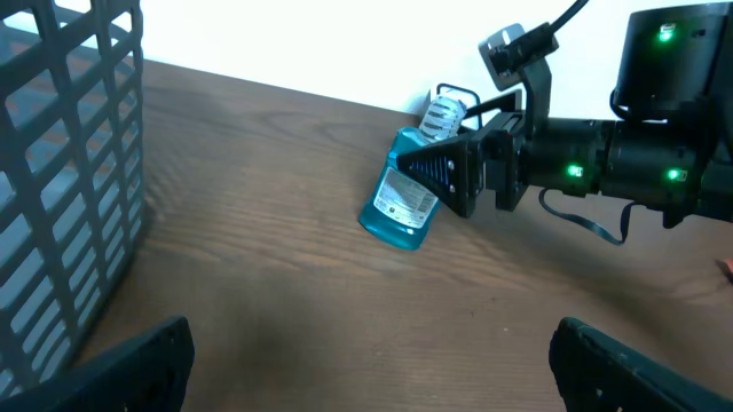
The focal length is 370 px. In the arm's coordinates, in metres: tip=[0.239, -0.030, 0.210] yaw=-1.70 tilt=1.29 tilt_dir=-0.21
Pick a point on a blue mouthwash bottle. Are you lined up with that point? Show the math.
Blue mouthwash bottle: at (403, 196)
Spot straight below the gripper: below the image
Offset right in the image ~ 0.080 m
Offset up in the image ~ 0.242 m
Image right, in the arm's axes = (cos(yaw), sin(yaw)) = (cos(-1.70), sin(-1.70)) = (-0.129, -0.992)
Image up, in the arm's axes = (-sin(yaw), cos(yaw)) = (0.992, -0.129)
Move = offset right * image right + offset up * image up = 0.080 * (-0.129, -0.992) + 0.242 * (0.992, -0.129) = (0.230, -0.111) m
New position = tip + move = (0.239, -0.030) + (0.230, -0.111) = (0.469, -0.141) m
Length of the move = sqrt(0.230**2 + (-0.111)**2) = 0.255 m
Lined up (within 0.02 m)? 0.255 >= 0.02, so no
